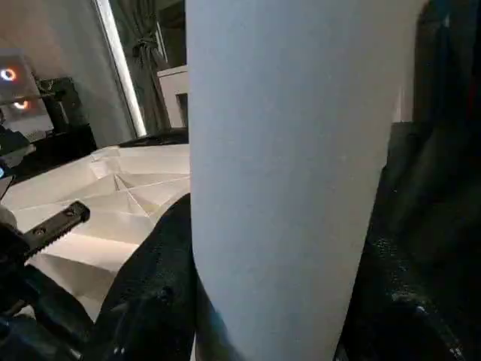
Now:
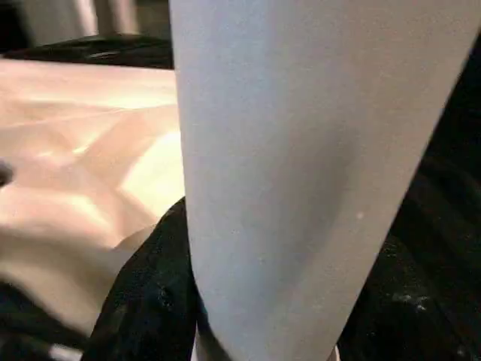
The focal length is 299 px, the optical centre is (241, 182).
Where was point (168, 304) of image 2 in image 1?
on the gripper
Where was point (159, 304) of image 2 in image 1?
on the gripper
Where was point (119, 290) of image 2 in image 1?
on the gripper
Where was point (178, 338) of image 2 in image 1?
on the gripper
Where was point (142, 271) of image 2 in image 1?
on the gripper
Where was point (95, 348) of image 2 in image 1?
on the gripper
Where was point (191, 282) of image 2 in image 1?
on the gripper
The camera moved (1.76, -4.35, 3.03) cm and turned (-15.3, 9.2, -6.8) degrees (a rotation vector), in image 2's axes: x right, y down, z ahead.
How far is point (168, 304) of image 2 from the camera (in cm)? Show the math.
In image 1: it moves with the camera, so can't triangulate
Depth ≈ 6.5 cm
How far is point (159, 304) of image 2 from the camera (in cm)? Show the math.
In image 1: it moves with the camera, so can't triangulate
Depth ≈ 6.4 cm
